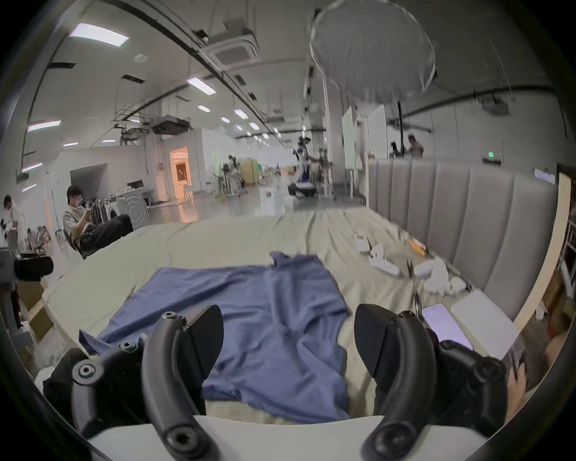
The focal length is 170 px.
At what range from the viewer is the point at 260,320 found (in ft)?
1.173

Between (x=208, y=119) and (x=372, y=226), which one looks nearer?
(x=372, y=226)

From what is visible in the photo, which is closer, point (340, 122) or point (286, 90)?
point (340, 122)

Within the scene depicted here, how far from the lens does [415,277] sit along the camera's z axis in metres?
0.427

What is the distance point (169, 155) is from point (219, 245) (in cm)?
812.9

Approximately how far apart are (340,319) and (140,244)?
1.142m

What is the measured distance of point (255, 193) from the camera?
5.733 metres

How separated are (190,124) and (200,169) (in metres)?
2.266

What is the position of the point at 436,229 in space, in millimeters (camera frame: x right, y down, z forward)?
(558, -2, 496)

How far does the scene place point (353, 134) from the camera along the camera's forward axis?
348.8 cm

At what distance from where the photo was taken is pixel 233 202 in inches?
181.95

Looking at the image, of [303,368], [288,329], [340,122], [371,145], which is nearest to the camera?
[303,368]

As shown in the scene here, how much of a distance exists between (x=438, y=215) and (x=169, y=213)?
5546 mm

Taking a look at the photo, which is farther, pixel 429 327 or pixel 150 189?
pixel 150 189

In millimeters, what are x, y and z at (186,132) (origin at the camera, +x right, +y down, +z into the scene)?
(-4354, -4215, 5900)

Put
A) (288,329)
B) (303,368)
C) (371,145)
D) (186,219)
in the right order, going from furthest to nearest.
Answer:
(186,219) > (371,145) > (288,329) > (303,368)

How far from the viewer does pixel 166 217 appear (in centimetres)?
389.9

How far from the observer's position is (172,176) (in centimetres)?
637.8

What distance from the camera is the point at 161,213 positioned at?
4382mm

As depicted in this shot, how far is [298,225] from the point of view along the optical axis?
3.066ft

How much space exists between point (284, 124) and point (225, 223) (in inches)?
293.44

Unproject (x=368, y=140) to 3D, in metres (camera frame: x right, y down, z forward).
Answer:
(1.636, -1.826, 2.979)

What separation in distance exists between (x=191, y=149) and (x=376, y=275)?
26.279ft
